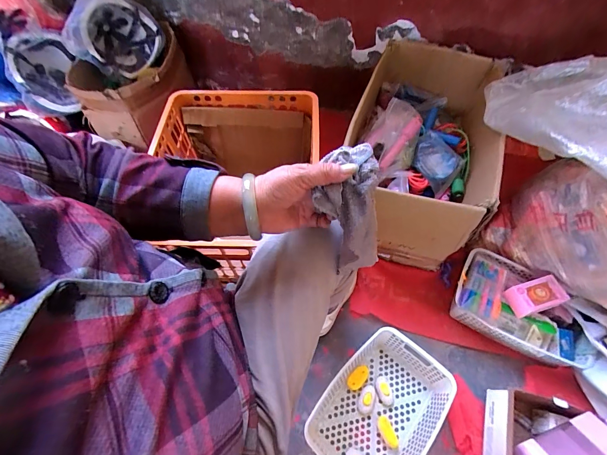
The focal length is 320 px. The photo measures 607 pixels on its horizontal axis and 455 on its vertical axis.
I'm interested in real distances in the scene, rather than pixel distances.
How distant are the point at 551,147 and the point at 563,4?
0.403m

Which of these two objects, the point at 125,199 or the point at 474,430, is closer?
the point at 125,199

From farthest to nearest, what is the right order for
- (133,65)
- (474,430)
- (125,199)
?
(133,65) → (474,430) → (125,199)

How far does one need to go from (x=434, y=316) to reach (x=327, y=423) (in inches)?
14.55

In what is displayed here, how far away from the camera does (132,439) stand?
7.11 inches

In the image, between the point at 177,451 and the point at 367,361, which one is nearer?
the point at 177,451

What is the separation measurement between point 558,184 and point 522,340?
35.9 centimetres

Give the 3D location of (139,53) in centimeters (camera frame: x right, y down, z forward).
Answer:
(-56.9, -60.4, 110.2)

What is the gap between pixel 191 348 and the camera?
240mm

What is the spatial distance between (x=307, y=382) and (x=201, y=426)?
2.024 ft

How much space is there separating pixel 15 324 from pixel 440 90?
43.54 inches

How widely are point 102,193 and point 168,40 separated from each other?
0.998 metres

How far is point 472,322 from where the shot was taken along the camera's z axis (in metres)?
0.761

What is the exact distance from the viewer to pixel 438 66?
0.956 meters

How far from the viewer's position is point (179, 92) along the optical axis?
2.838ft

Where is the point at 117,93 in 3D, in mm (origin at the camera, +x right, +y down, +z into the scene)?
(-534, -384, 910)

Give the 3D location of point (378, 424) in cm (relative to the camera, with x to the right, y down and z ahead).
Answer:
(16.6, 43.7, 70.3)

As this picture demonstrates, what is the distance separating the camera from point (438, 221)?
664mm

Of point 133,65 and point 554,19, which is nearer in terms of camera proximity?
point 554,19

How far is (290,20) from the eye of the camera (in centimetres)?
101.1

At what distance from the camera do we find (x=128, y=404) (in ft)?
0.621

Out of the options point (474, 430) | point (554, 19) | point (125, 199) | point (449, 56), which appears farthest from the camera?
point (449, 56)

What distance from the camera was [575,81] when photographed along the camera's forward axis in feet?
2.085
